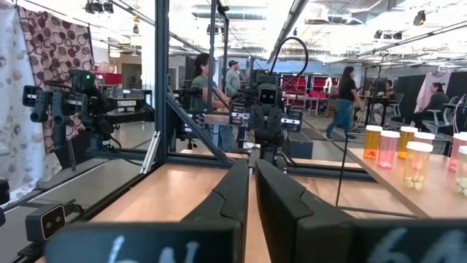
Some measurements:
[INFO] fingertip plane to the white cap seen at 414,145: 18.1 centimeters
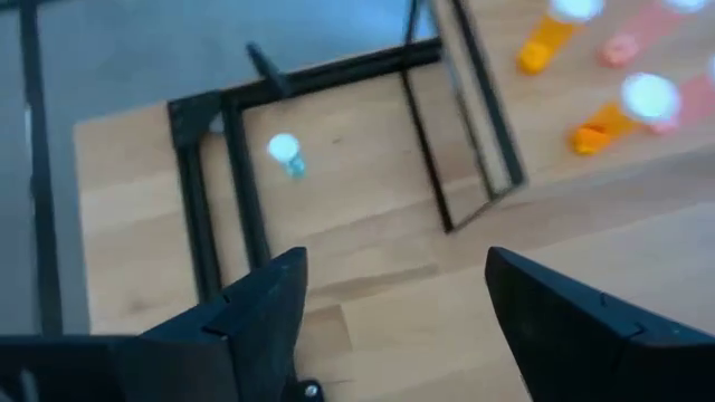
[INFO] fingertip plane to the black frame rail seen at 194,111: 30.2 centimeters
